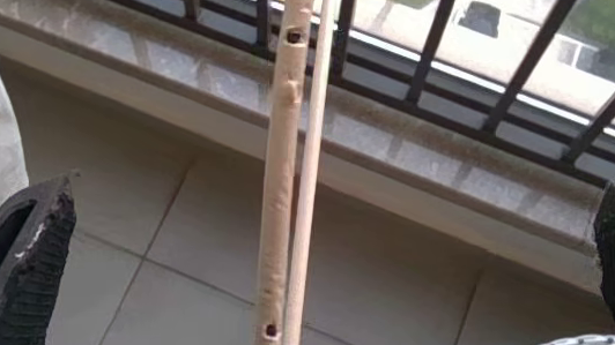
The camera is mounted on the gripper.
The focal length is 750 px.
how far away is the surface at (68, 67) from the camera in this shot
No need to be exact.
Answer: 1.4 metres
Check if the surface at (572, 88) is closer to camera than the surface at (101, 252).
Answer: Yes
If I'm looking through this camera, how far away is the surface at (540, 259)? No need to be exact.
Answer: 1.3 metres
Guess how far the surface at (551, 320) is from the lens. No need to be exact.
Answer: 1.4 metres
